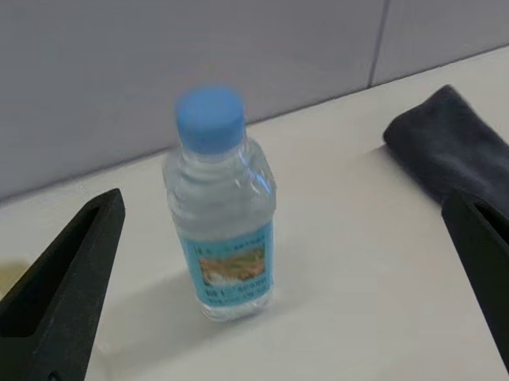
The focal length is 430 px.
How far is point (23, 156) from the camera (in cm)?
37.3
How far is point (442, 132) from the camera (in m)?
0.39
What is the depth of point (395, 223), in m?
0.37
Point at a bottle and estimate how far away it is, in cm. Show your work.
Pixel: (217, 173)
Edges: (172, 217), (275, 185)
Span in the image = sqrt((275 - 172)^2 + (217 - 185)^2) = 108 px
Actual span ≈ 5.8 cm
Depth = focal length * actual span / span in the image = 430 * 5.8 / 108 = 23.1 cm
